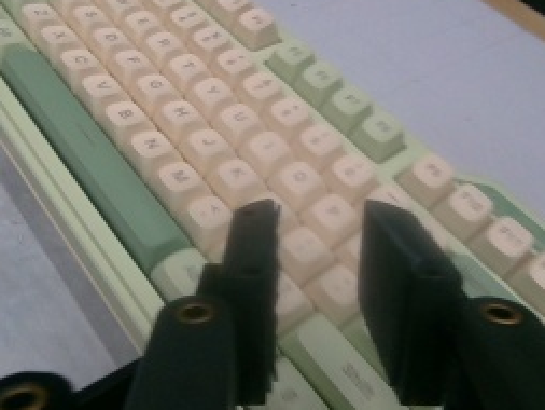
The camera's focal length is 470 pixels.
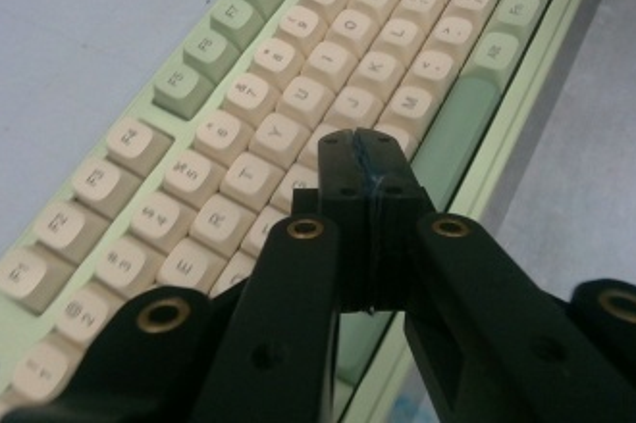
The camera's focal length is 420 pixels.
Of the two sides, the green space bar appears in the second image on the right.
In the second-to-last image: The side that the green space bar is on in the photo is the left.
